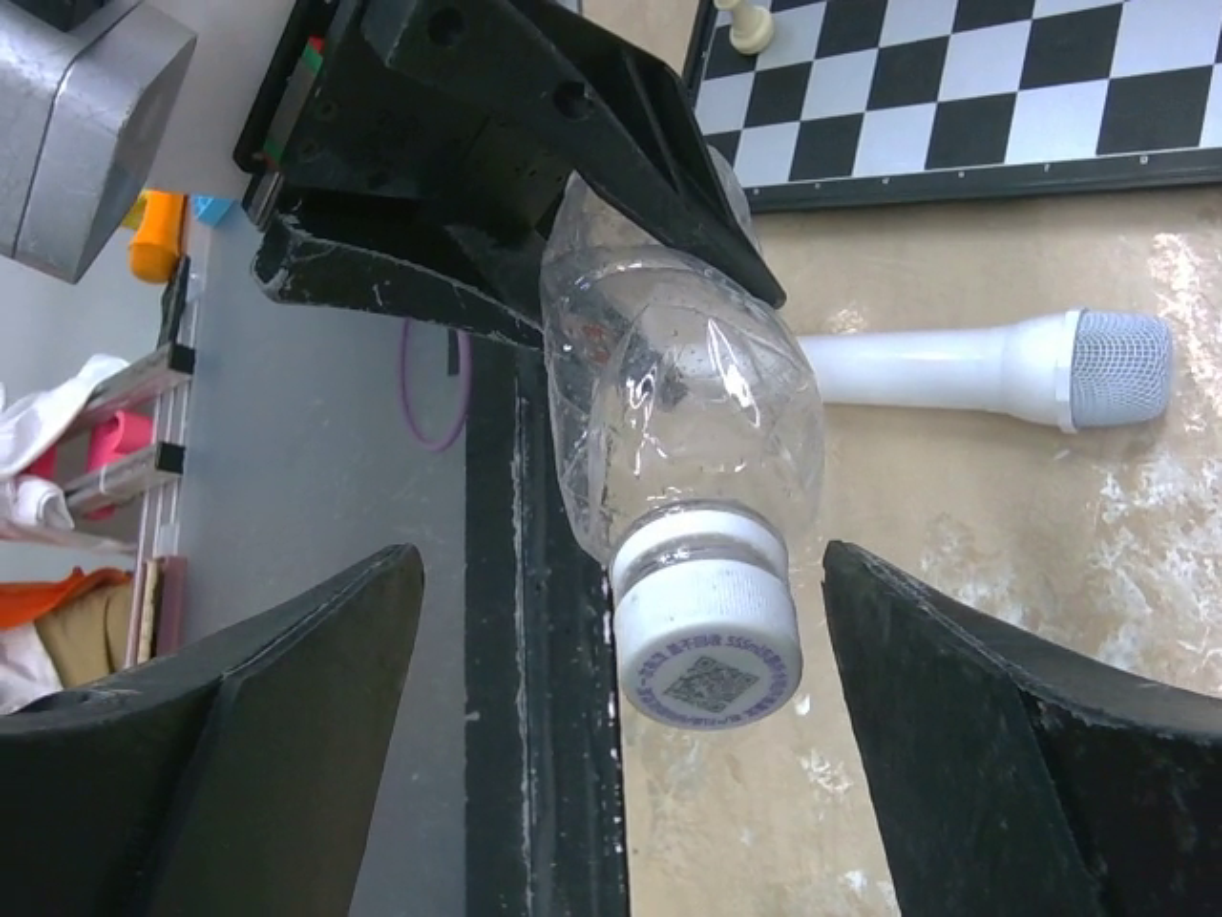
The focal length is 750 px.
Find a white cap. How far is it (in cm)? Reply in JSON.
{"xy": [707, 629], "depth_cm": 10.8}
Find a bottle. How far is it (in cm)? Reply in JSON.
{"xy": [680, 383], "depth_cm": 14.2}
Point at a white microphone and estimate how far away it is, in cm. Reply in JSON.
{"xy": [1075, 371], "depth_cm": 27.8}
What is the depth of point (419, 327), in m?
0.57
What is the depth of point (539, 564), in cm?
46.1
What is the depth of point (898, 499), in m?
0.35
